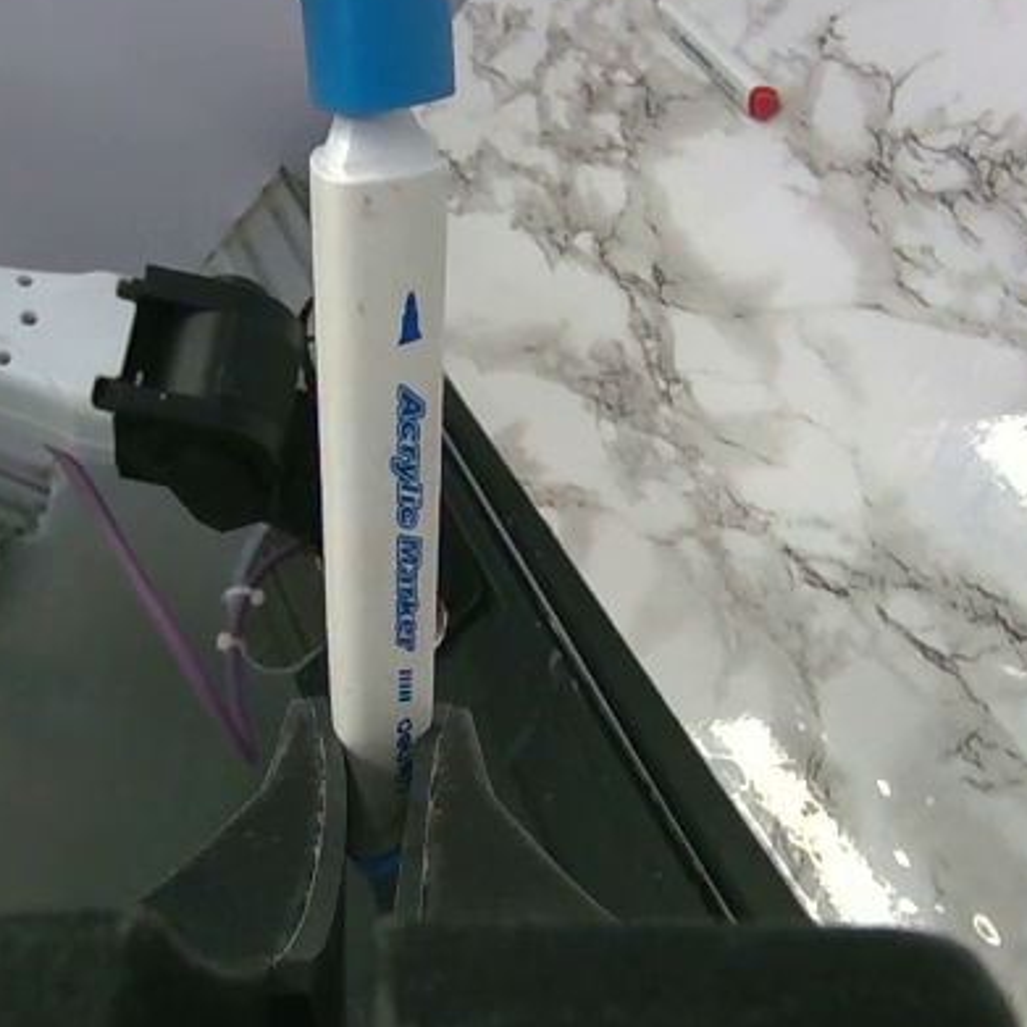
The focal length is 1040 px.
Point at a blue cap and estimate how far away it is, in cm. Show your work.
Pixel: (374, 14)
Edges: (305, 38), (450, 38)
Size in the image = 450 − 305 = 145 px
Real size ≈ 1.2 cm
Distance = focal length × real size / size in the image = 1040 × 1.2 / 145 = 8.6 cm
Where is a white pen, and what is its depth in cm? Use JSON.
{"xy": [726, 66], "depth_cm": 44.1}
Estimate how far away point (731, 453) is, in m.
0.385
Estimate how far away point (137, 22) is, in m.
0.583
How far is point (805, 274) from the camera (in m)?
0.388
